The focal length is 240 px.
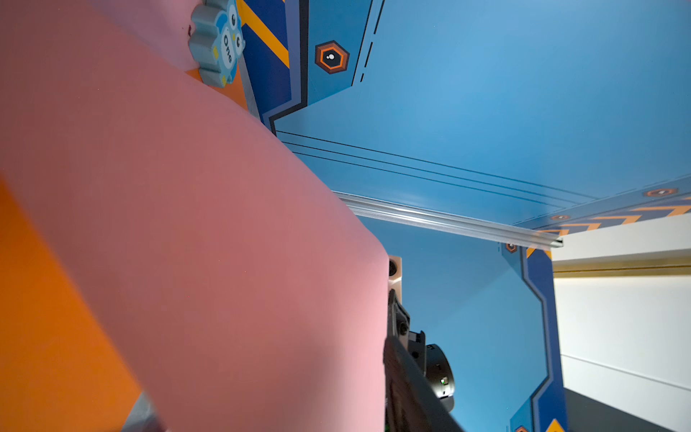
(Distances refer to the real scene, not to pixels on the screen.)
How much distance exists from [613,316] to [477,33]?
210.7 centimetres

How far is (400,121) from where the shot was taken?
0.399 m

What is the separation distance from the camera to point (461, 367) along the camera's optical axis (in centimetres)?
68.8

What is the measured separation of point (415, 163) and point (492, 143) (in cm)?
14.3

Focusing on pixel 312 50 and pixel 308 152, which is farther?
pixel 308 152

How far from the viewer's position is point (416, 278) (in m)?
0.736

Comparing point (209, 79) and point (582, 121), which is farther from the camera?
point (582, 121)

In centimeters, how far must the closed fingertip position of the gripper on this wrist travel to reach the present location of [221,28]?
24.3

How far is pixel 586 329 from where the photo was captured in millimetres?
1607

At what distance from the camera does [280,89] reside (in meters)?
0.371

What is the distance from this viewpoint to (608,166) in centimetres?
42.7

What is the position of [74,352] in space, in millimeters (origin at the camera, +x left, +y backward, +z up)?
(147, -135, -73)

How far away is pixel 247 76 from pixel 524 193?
623 millimetres

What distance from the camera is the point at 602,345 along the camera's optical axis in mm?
1514

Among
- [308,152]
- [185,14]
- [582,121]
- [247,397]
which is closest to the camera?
[247,397]

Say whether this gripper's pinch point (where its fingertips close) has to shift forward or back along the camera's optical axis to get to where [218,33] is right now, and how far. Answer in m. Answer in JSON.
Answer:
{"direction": "forward", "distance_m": 0.104}

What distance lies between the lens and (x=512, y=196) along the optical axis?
592mm

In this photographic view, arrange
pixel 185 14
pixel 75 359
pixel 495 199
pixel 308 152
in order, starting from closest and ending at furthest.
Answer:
pixel 75 359, pixel 185 14, pixel 308 152, pixel 495 199

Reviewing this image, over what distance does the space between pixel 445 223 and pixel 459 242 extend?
7.4 centimetres

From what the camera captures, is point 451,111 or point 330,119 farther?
point 330,119

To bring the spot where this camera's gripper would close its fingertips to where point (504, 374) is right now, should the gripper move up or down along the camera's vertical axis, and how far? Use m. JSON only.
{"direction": "down", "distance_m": 0.390}

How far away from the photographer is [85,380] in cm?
14.6

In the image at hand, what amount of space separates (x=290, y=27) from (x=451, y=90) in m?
0.217

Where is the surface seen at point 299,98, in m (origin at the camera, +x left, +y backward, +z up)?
(0.062, -0.384, 0.169)

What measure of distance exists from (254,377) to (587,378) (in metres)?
2.437

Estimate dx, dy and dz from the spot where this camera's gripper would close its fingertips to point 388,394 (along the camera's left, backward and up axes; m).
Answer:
(-0.021, -0.006, -0.021)

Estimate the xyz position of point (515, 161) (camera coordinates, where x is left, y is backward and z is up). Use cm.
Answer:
(-33.4, -45.3, 9.0)
